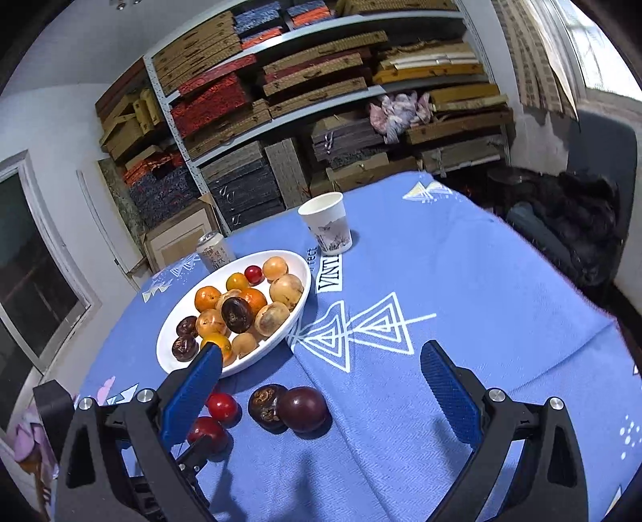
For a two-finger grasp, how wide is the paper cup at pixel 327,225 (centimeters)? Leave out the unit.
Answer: 6.0
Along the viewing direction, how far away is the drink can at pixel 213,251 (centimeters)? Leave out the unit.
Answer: 44.4
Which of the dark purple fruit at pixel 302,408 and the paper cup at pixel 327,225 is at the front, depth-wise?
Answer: dark purple fruit
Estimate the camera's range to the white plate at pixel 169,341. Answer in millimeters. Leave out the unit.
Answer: 316
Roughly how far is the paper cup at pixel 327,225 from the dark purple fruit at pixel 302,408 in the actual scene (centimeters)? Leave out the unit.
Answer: 26.3
